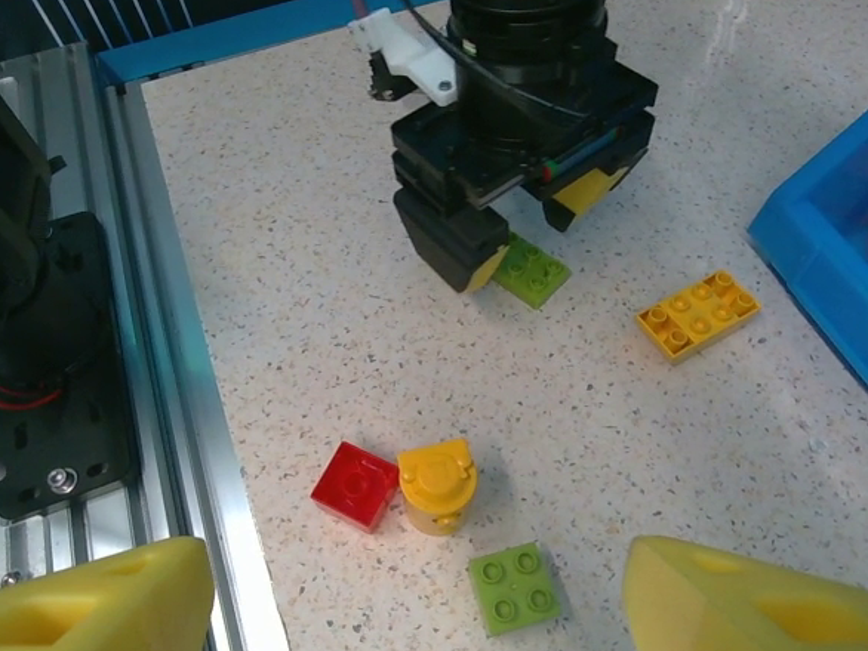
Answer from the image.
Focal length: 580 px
**Once the picture is rotated 180 degrees, which would have the smaller top-origin y pixel value, the green brick at pixel (513,585) or the yellow cylinder at pixel (437,474)?**
The green brick.

**Moving your eyes downward from the top of the picture, which do you hit first: the yellow brick at pixel (683,323) or the green brick at pixel (513,585)?**
The yellow brick.

**If the aim is to nudge the green brick at pixel (513,585) so it ends up nearer the yellow brick at pixel (683,323), should the gripper contact the green brick at pixel (513,585) on its left or right side from the camera's perspective?**
Left.

**In a per-half count of items, which half's total, right or left, does the yellow brick at pixel (683,323) not add to?**
Left.

